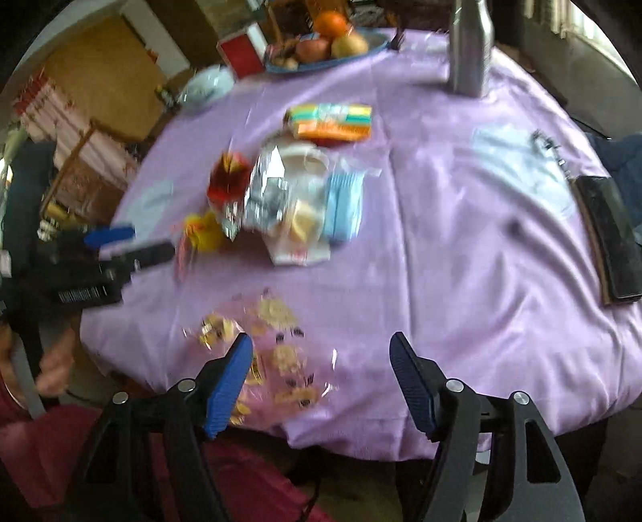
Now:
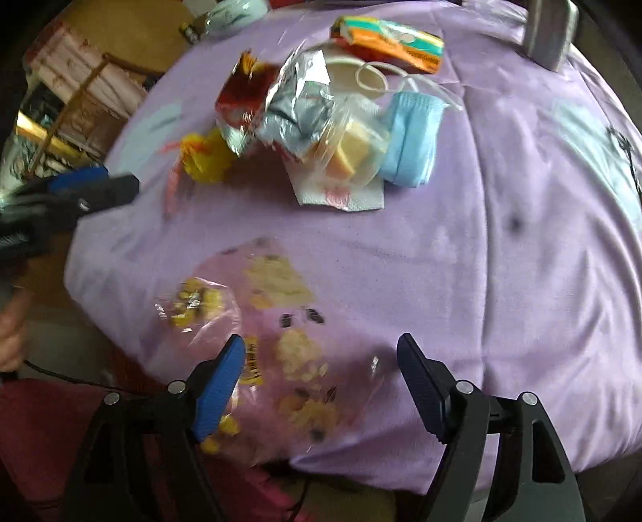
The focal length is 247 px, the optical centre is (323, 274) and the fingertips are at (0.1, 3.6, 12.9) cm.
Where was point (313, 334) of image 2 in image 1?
[298, 343]
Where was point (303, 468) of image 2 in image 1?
[296, 445]
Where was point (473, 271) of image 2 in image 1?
[397, 289]
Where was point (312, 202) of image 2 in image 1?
[282, 261]
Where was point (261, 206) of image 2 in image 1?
[248, 267]
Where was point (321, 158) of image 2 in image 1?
[284, 231]
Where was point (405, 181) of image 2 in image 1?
[342, 238]
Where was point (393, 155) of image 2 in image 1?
[330, 222]
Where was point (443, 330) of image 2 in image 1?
[381, 333]
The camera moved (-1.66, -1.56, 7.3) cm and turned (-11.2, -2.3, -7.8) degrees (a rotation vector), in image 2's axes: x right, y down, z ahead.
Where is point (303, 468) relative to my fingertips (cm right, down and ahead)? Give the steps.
Same point in image 1: (296, 445)
Lens distortion: too large to triangulate
Estimated depth: about 11.3 cm
Right of the camera: about -1.2 cm
Down from the camera: about 11.5 cm
From the fingertips = (right, down, depth) - fingertips = (-1.2, 11.5, 11.3) - (0.1, 3.6, 12.9) = (-1.3, 7.9, -1.6) cm
Between the fingers? no
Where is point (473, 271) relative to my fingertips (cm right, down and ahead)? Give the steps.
Same point in image 1: (397, 289)
Lens distortion: too large to triangulate
Estimated depth: about 12.3 cm
Right of the camera: about 8.6 cm
Down from the camera: about -0.2 cm
From the fingertips = (right, down, depth) - fingertips = (8.6, -0.2, 12.3) - (0.1, 3.6, 12.9) = (8.5, -3.8, -0.6) cm
Between the fingers? no
